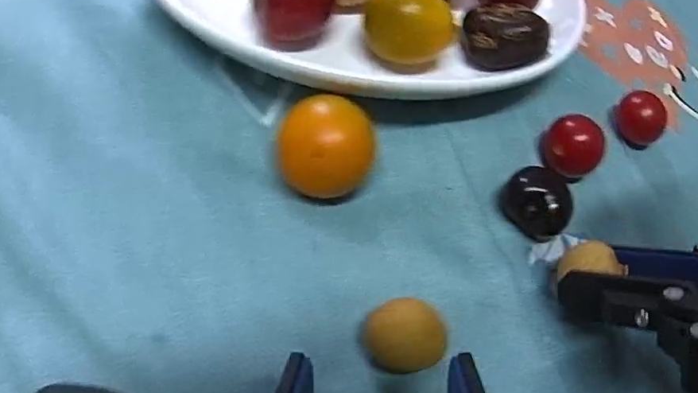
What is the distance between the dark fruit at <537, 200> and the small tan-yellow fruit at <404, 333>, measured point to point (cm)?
The distance is about 8.2 cm.
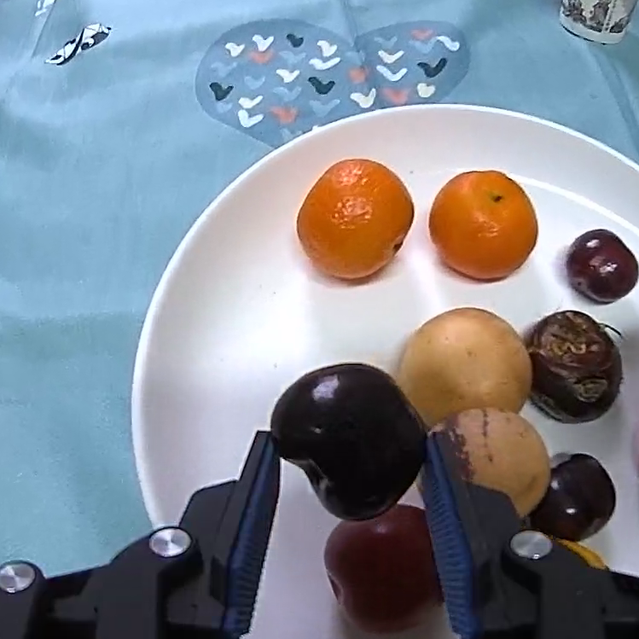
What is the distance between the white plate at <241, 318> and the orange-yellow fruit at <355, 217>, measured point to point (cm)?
The distance is about 5.8 cm.
